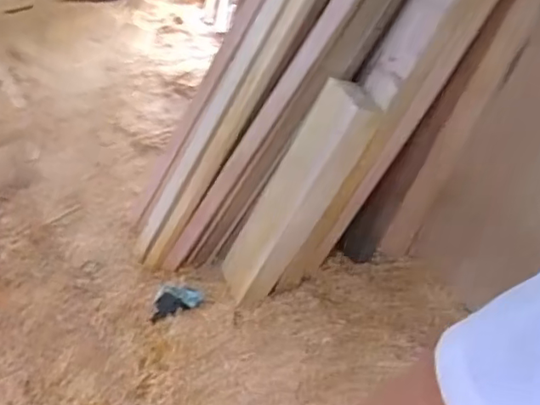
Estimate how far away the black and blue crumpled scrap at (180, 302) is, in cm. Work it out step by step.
Edge pixels: (150, 318), (204, 299)
Real size ~ 17.1 cm
Size in pixels = sqrt((204 - 150)**2 + (318 - 299)**2) = 57 px
Focal length ~ 570 px
Distance = focal length * real size / size in pixels = 570 * 17.1 / 57 = 171.0 cm
